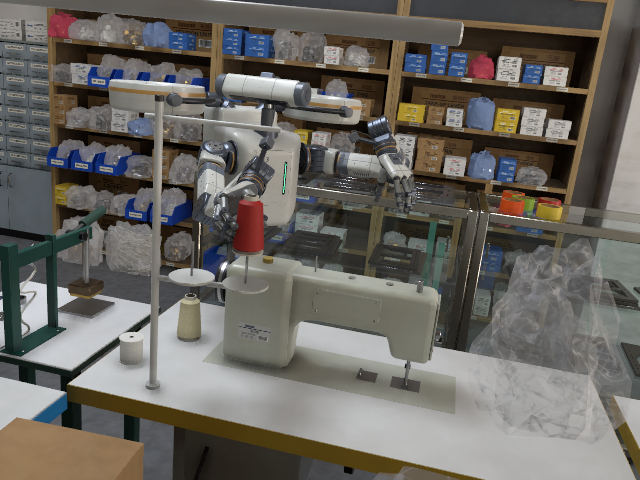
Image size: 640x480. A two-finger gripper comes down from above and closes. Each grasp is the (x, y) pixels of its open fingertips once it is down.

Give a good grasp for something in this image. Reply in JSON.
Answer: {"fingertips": [[114, 349], [148, 347]]}

